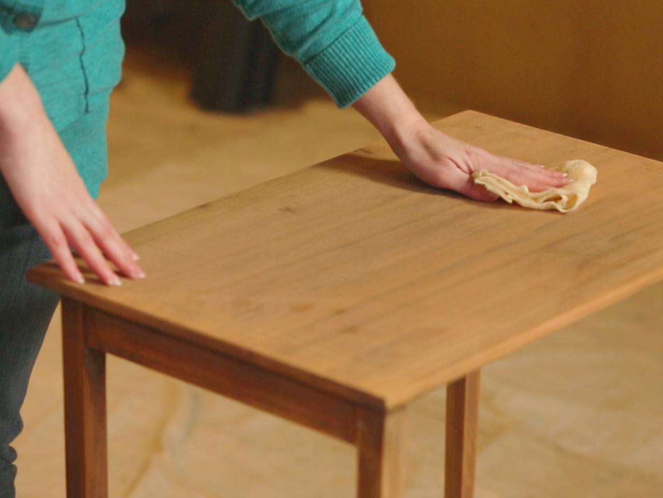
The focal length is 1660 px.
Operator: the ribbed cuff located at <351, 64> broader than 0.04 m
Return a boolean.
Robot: true
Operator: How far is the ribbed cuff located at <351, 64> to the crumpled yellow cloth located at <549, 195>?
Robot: 0.26 m
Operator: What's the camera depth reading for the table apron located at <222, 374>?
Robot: 1.48 m
